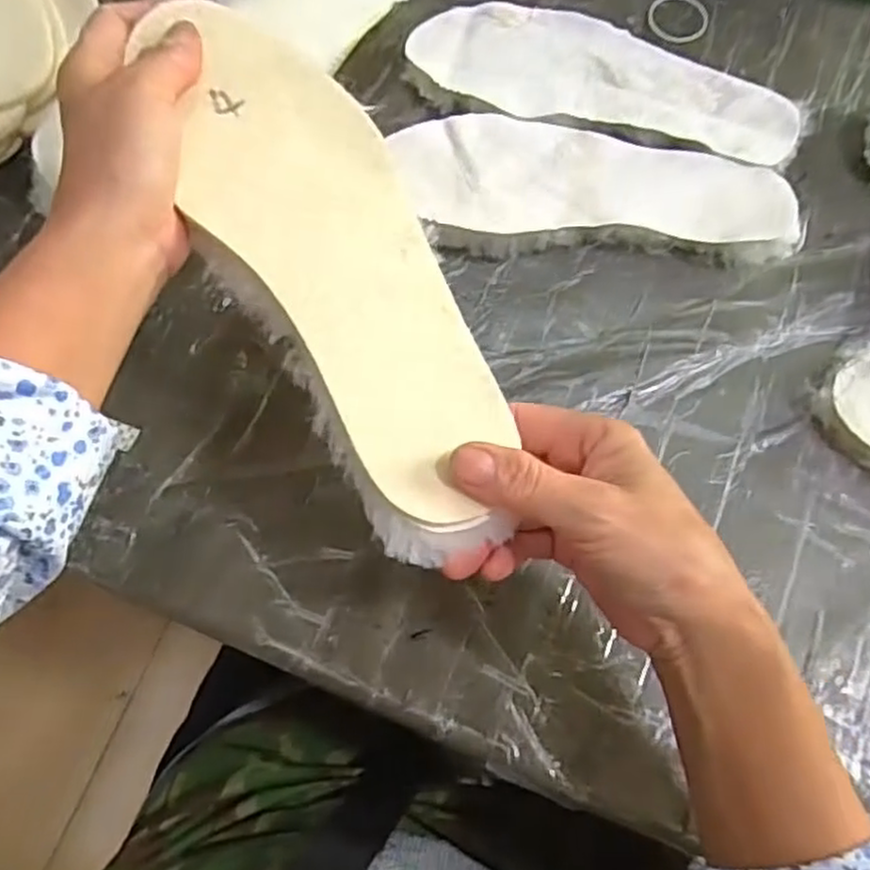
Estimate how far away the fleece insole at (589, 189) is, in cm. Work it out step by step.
Endpoints: (407, 183), (794, 191)
True span: about 23.8 cm
Span in pixels = sqrt((794 - 407)^2 + (191 - 183)^2) = 387 px
Focal length: about 730 px
Depth = focal length * true span / span in pixels = 730 * 23.8 / 387 = 44.9 cm
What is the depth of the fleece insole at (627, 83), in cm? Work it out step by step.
Endpoints: (406, 38), (801, 118)
True span: about 26.6 cm
Span in pixels = sqrt((801 - 406)^2 + (118 - 38)^2) = 403 px
Depth = focal length * true span / span in pixels = 730 * 26.6 / 403 = 48.2 cm
